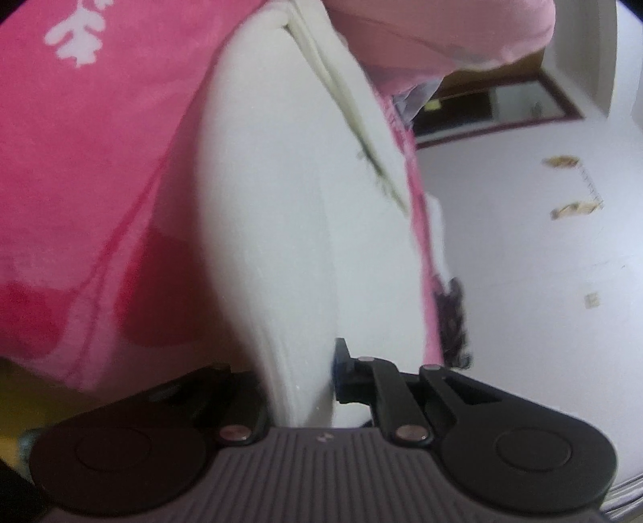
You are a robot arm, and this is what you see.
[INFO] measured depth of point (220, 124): 4.9 inches.
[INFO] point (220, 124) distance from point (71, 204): 3.1 inches.
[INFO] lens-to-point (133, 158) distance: 3.6 inches.
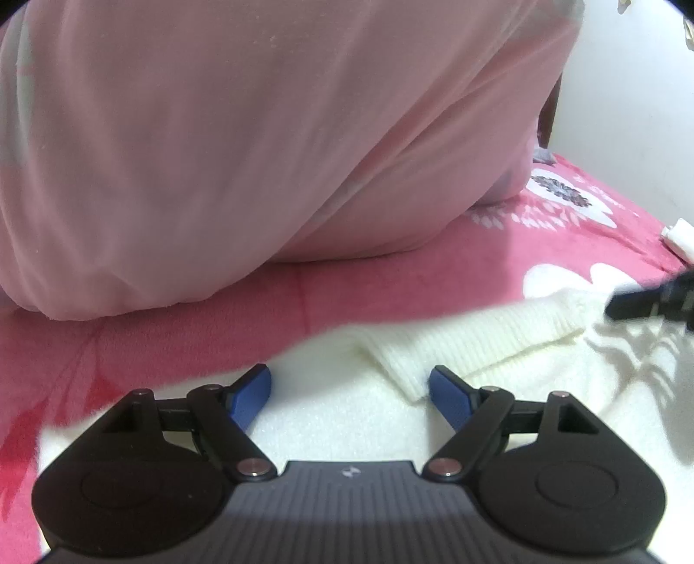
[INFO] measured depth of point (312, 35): 2.9 inches.
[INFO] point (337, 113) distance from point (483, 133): 4.4 inches.
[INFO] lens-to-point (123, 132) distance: 3.1 inches.
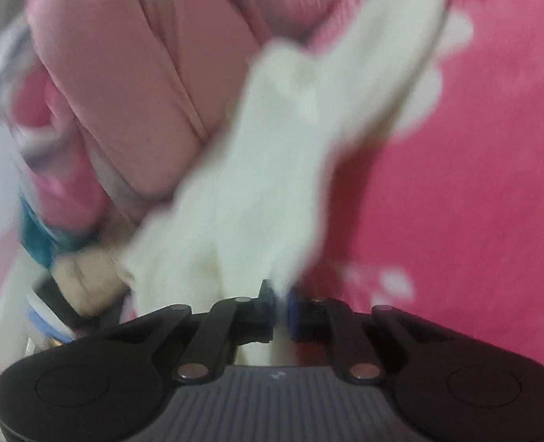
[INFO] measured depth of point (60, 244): 23.9 inches.
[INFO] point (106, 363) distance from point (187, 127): 14.5 inches.
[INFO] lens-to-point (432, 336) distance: 2.9 inches.
